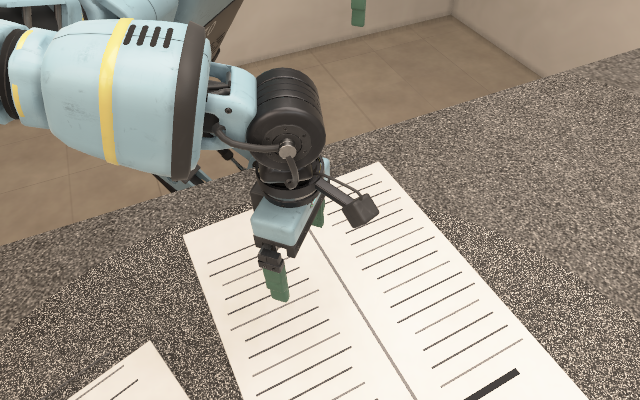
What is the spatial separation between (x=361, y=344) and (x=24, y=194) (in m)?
1.800

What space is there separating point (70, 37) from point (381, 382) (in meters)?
0.470

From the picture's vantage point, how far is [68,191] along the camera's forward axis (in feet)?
5.901

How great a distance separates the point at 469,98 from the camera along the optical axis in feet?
7.224

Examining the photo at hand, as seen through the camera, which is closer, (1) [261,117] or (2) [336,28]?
(1) [261,117]

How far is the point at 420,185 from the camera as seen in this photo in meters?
0.737

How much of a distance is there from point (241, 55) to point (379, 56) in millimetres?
789

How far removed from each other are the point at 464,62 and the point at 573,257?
2.042 meters

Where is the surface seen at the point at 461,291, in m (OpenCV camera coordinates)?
(0.197, 0.127, 0.597)

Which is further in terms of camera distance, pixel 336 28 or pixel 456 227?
pixel 336 28

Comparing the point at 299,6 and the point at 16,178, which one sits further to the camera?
the point at 299,6

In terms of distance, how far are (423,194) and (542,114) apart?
0.348 m

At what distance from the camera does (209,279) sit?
0.615 m

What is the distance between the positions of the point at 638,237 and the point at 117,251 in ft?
2.617

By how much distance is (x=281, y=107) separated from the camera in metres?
0.345

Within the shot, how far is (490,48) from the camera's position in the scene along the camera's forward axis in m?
2.530

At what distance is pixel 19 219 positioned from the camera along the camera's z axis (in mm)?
1700

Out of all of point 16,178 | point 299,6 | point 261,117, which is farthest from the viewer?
point 299,6

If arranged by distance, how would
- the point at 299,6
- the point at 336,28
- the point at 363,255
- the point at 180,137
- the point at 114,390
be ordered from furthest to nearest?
the point at 336,28, the point at 299,6, the point at 363,255, the point at 114,390, the point at 180,137

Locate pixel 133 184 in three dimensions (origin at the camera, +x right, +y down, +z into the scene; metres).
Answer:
(-0.792, -0.066, 1.821)

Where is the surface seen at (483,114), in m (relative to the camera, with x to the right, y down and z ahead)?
(0.330, -0.173, 0.867)

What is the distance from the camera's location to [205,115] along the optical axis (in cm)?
35.2

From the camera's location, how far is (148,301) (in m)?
0.596
